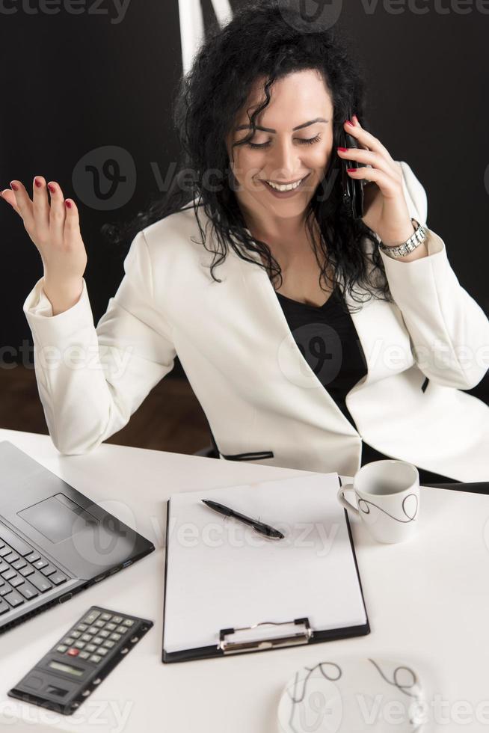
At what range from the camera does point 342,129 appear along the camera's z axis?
50.2 inches

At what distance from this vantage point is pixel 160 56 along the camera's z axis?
2.32 metres

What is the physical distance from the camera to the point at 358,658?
78cm

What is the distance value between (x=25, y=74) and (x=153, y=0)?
0.54 m

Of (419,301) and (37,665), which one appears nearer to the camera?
(37,665)

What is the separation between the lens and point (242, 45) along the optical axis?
1212mm

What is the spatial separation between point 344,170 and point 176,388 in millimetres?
1746

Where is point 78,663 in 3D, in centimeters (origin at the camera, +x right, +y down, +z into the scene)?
(-18, 32, 83)

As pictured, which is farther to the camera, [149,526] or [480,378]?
[480,378]

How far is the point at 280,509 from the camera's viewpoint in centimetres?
104

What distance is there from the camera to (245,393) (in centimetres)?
136

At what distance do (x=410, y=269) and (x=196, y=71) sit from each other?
50 cm

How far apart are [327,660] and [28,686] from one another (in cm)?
32

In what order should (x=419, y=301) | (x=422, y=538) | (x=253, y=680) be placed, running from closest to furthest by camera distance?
(x=253, y=680) < (x=422, y=538) < (x=419, y=301)

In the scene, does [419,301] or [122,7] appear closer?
[419,301]

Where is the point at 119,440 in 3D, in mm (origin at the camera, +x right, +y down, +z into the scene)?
(-442, 263, 2680)

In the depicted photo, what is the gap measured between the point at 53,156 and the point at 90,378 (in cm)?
159

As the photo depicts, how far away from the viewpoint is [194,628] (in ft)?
2.81

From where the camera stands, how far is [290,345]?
4.30 ft

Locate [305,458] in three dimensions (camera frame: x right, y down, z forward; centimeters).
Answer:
(11, 16, 135)

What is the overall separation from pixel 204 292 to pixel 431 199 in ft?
3.41

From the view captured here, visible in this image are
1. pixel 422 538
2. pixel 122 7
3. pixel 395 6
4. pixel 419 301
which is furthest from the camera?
pixel 122 7

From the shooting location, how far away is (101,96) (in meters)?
2.45
